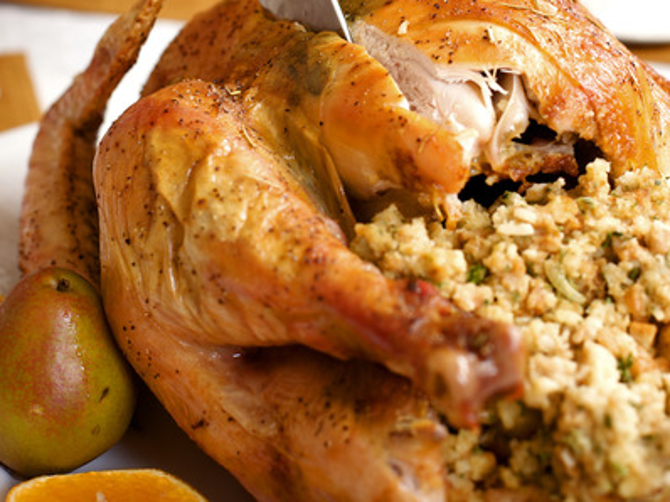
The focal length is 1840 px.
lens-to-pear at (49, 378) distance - 638 mm
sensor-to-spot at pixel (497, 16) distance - 670 mm
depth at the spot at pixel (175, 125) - 648 mm
